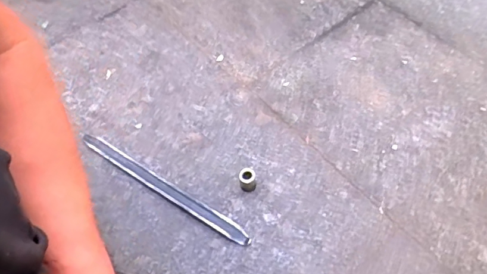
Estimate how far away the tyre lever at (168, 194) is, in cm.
58.0
